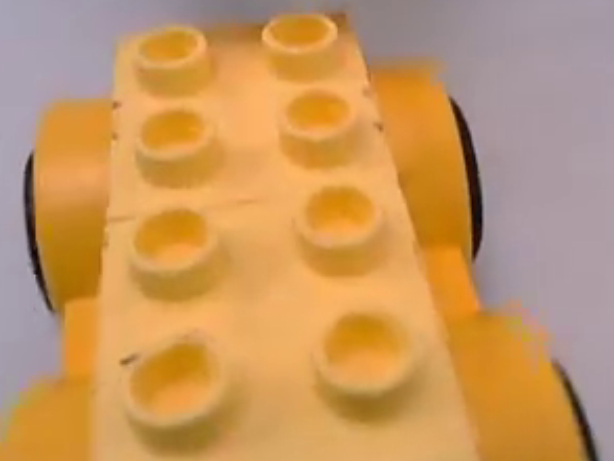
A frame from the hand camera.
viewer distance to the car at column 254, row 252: 83 mm
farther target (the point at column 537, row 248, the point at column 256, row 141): The point at column 537, row 248
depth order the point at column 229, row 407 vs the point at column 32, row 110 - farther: The point at column 32, row 110
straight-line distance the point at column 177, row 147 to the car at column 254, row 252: 17 mm
